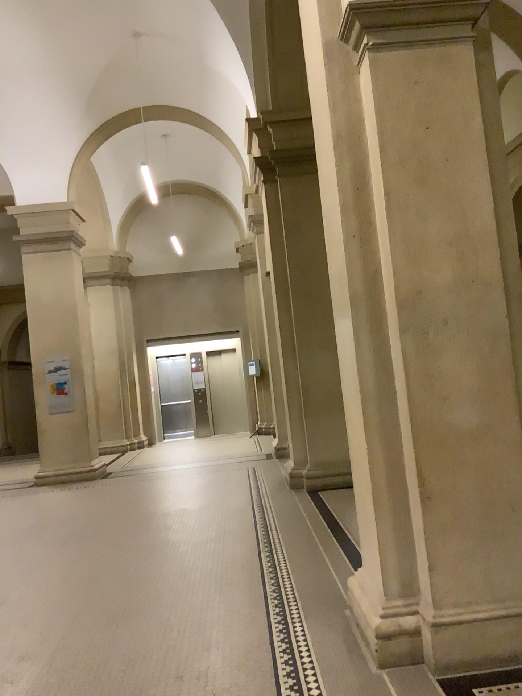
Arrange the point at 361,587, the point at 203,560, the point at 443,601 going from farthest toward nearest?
the point at 203,560
the point at 361,587
the point at 443,601

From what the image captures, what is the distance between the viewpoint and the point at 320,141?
3227 mm

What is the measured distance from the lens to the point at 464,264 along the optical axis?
284cm

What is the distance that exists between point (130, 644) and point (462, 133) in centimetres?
330

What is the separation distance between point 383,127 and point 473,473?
1.74 m

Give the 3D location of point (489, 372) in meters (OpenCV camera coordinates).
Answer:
(1.12, 0.16, 2.81)

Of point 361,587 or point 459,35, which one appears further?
point 361,587

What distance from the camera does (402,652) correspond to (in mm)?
2793

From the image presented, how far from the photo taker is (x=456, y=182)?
286cm

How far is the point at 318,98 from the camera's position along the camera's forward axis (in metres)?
3.29

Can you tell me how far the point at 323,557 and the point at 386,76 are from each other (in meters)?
3.39

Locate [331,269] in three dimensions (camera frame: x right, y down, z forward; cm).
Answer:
(39, -38, 312)

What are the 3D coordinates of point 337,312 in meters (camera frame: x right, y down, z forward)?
(0.42, -0.15, 3.13)

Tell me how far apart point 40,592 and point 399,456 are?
2.96 metres

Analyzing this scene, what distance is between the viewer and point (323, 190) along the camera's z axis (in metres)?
3.17

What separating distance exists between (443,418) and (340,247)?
1.02 m

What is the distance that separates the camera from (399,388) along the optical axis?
2.86 meters

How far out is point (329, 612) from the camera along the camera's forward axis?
11.4 ft

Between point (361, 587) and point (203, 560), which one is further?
point (203, 560)

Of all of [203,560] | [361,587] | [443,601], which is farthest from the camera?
[203,560]

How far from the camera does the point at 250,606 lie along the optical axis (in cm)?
368

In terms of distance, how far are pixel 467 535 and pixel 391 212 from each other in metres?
1.60
